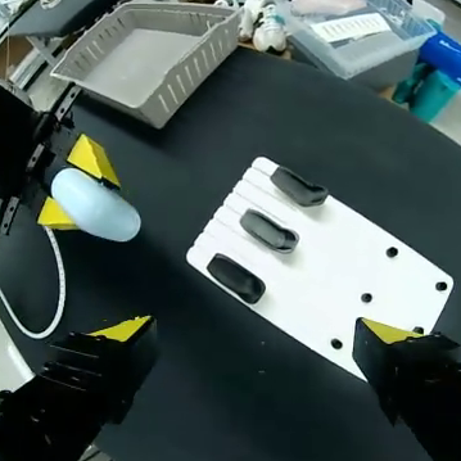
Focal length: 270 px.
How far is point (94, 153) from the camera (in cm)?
14.0
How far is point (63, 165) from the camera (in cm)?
13.5
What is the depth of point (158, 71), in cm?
42.5
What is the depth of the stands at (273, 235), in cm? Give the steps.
Actual size: about 6.7 cm
Edge pixels: (241, 216), (294, 247)
Size in the image = sqrt((294 - 241)^2 + (247 - 216)^2) = 61 px
Depth = focal length * actual size / size in the image = 270 * 6.7 / 61 = 29.7 cm
